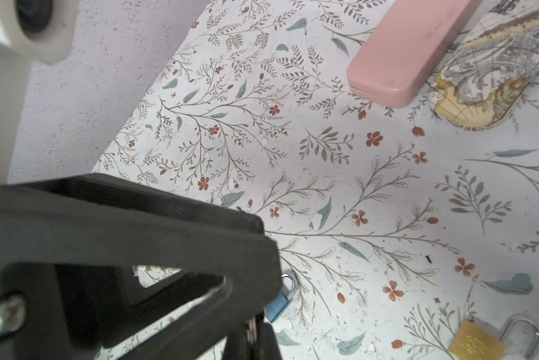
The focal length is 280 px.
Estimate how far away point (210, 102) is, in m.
0.422
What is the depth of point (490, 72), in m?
0.229
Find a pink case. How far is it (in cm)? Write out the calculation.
Pixel: (391, 67)
Edges: (392, 5), (449, 45)
Span in pixels = sqrt((449 - 392)^2 + (45 - 5)^2) = 70 px
Actual span ≈ 7.3 cm
Depth = focal length * actual span / span in pixels = 280 * 7.3 / 70 = 29.2 cm
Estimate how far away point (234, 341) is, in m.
0.082
